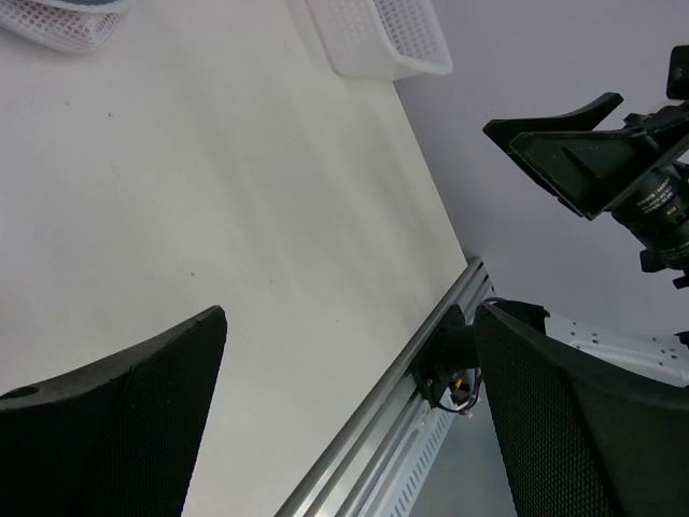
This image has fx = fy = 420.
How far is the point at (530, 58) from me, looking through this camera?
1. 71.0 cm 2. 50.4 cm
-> 1
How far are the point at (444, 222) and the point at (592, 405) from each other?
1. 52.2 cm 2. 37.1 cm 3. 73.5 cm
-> 3
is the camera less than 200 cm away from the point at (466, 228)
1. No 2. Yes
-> 2
